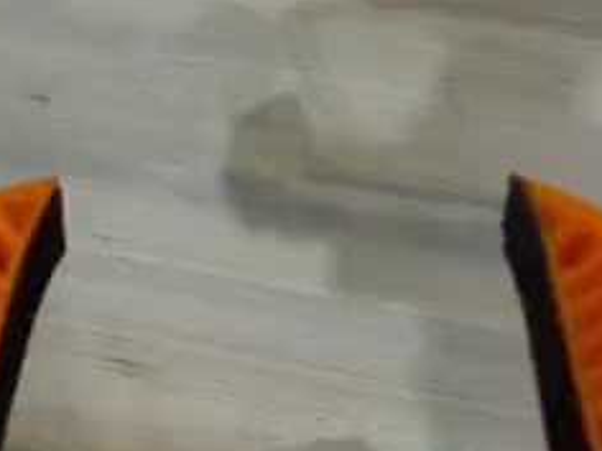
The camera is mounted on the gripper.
Prompt: Estimate the distance between the camera and point x=442, y=225. I need it in cm.
Response: About 45.8 centimetres from the camera.

Prompt: Compute the depth of point x=534, y=26 in camera coordinates. I need it in cm.
Response: Roughly 43.7 centimetres from the viewpoint.

Prompt: Find the distance between point x=353, y=429 and the camera. I need it in cm.
Response: Close to 48.1 centimetres.

Prompt: What is the direct line distance between point x=534, y=26 and point x=475, y=357? I need it in cm.
Response: About 16.4 centimetres, straight-line.

Prompt: At what distance from the camera does point x=475, y=357 appear? I need it in cm.
Response: It's about 47.1 centimetres away.

Prompt: In this image, is point x=146, y=220 over 100 centimetres away from the camera? True or false?
Response: False.

Prompt: From this vantage point, how far off is point x=317, y=322? I need it in cm.
Response: I'd say 47.0 centimetres.

Prompt: From this vantage point, how far off is point x=572, y=174? I need it in cm.
Response: Roughly 45.1 centimetres from the viewpoint.

